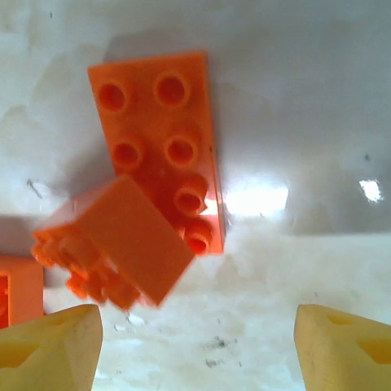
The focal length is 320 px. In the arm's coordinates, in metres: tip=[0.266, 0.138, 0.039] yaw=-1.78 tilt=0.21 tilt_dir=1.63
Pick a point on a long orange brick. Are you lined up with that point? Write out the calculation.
Long orange brick: at (159, 147)
Where the gripper would land: (215, 251)
Gap right in the picture ≈ -0.015 m
Gap up in the picture ≈ 0.045 m
Picture right, in the arm's axes = (cos(yaw), sin(yaw)) = (cos(-1.78), sin(-1.78)) = (-0.208, -0.978)
Picture up, in the arm's axes = (-sin(yaw), cos(yaw)) = (0.978, -0.208)
Move = gap right × picture right + gap up × picture up = -0.015 × (-0.208, -0.978) + 0.045 × (0.978, -0.208) = (0.047, 0.005) m
Goal = tip + move = (0.266, 0.138) + (0.047, 0.005) = (0.313, 0.143) m
Length of the move = √(0.047² + 0.005²) = 0.047 m
Lined up (within 0.02 m)? 0.047 ≥ 0.02, so no
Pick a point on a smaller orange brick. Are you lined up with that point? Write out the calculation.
Smaller orange brick: at (119, 239)
Where the gripper would land: (215, 251)
Gap right in the picture ≈ -0.020 m
Gap up in the picture ≈ 0.027 m
Picture right, in the arm's axes = (cos(yaw), sin(yaw)) = (cos(-1.78), sin(-1.78)) = (-0.208, -0.978)
Picture up, in the arm's axes = (-sin(yaw), cos(yaw)) = (0.978, -0.208)
Move = gap right × picture right + gap up × picture up = -0.020 × (-0.208, -0.978) + 0.027 × (0.978, -0.208) = (0.031, 0.014) m
Goal = tip + move = (0.266, 0.138) + (0.031, 0.014) = (0.297, 0.152) m
Length of the move = √(0.031² + 0.014²) = 0.034 m
Lined up (within 0.02 m)? 0.034 ≥ 0.02, so no
